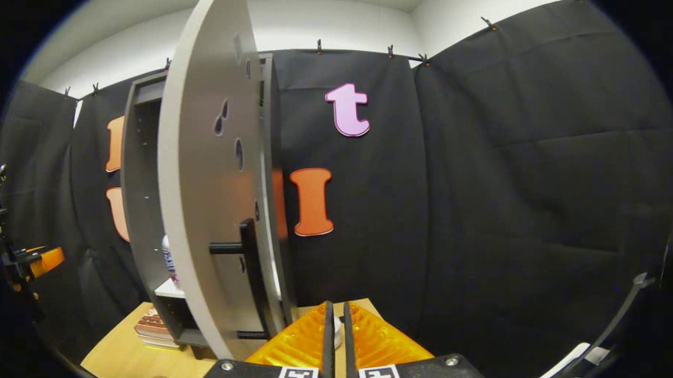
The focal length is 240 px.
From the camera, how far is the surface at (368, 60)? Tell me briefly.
The surface at (368, 60) is at a depth of 1.100 m.
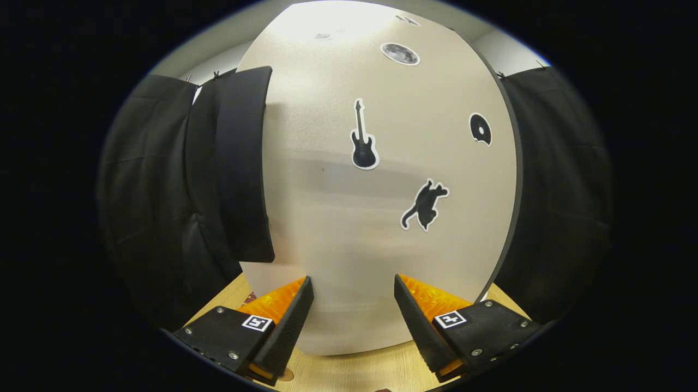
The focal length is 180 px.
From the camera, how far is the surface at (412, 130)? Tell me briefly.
The surface at (412, 130) is at a depth of 0.135 m.
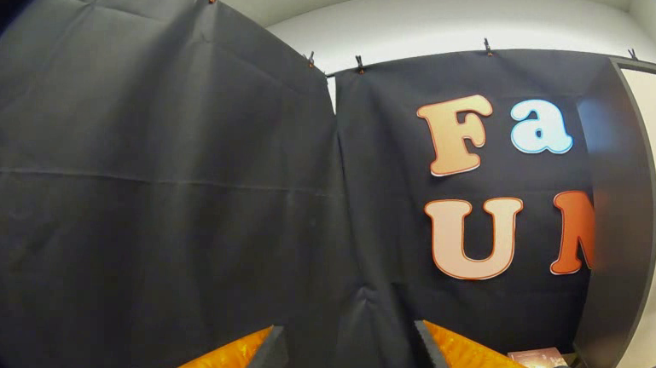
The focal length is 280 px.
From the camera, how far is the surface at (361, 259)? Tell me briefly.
The surface at (361, 259) is at a depth of 0.978 m.
